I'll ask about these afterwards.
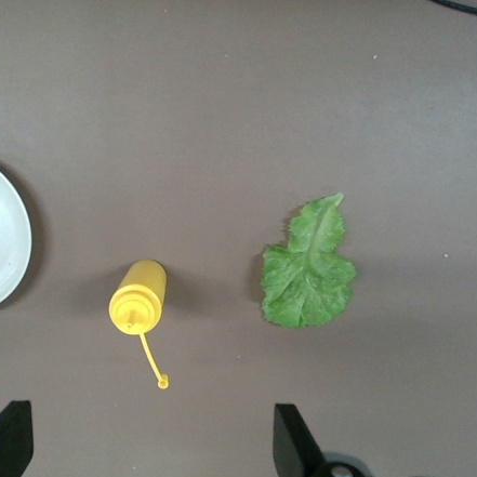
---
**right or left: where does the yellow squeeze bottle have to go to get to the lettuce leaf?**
right

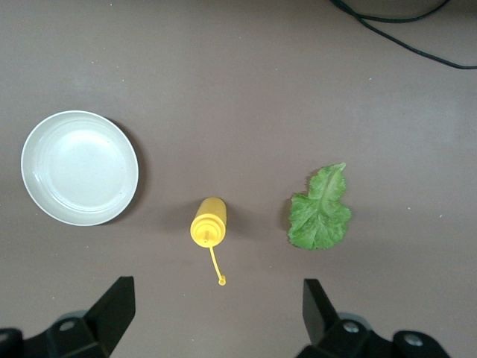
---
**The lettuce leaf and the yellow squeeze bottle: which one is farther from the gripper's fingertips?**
the lettuce leaf

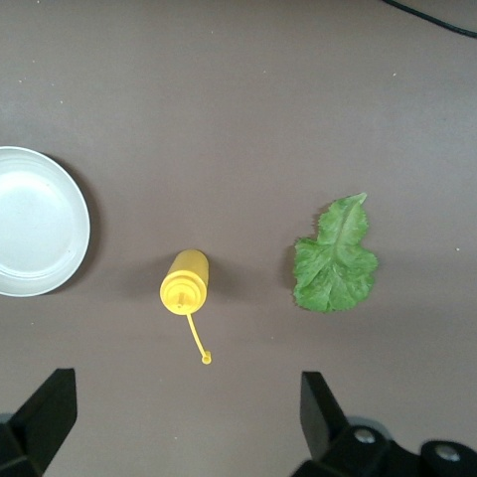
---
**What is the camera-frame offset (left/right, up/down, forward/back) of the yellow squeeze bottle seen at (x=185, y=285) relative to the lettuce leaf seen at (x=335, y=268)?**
left 192 mm / down 7 mm / back 137 mm

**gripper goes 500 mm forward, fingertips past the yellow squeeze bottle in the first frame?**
yes

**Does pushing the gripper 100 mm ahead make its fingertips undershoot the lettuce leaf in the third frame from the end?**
yes

